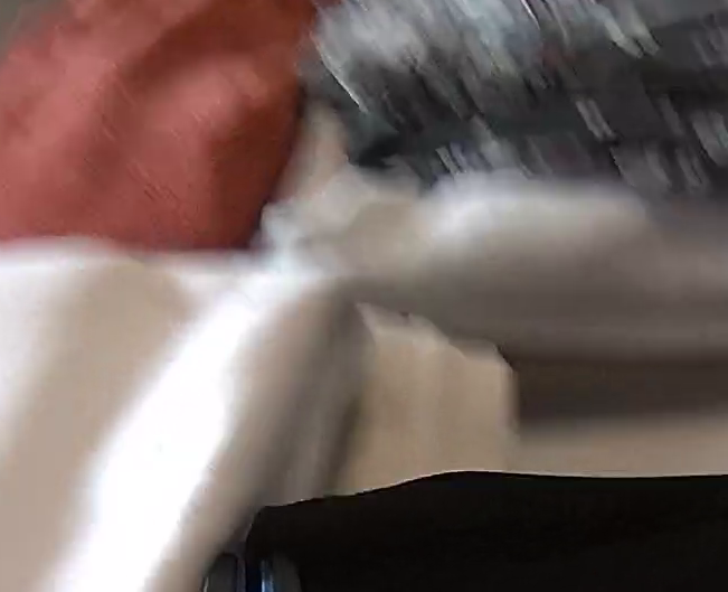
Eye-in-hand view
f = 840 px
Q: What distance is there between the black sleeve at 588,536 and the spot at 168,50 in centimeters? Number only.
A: 28.7
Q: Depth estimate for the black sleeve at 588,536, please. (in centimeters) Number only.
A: 17.1
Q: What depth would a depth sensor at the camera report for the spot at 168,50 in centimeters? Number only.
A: 36.3
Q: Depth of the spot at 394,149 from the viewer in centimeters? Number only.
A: 29.7
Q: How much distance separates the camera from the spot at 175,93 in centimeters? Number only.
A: 33.9
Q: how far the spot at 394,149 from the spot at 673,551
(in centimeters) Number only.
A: 17.4
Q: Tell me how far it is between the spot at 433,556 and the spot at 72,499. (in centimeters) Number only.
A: 7.5
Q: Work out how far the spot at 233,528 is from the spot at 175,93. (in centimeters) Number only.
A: 23.7
